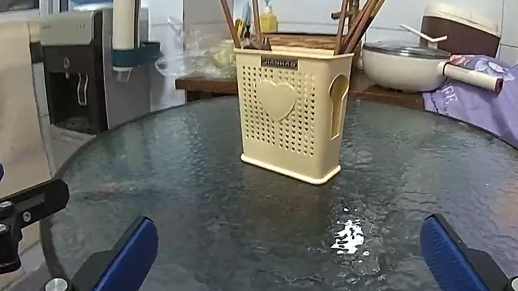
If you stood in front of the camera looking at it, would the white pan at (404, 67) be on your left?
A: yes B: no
A: yes
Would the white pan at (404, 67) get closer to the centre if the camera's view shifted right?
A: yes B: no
A: yes
